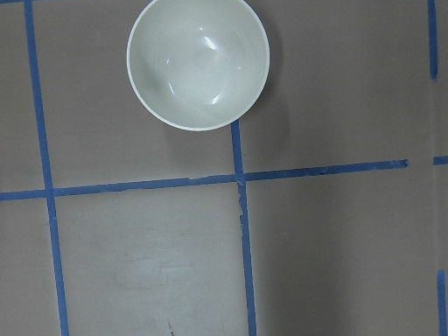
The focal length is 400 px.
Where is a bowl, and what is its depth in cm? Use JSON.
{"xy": [199, 49], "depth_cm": 49.0}
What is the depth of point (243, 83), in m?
0.479
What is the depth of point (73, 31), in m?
0.494
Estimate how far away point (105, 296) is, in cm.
52.0
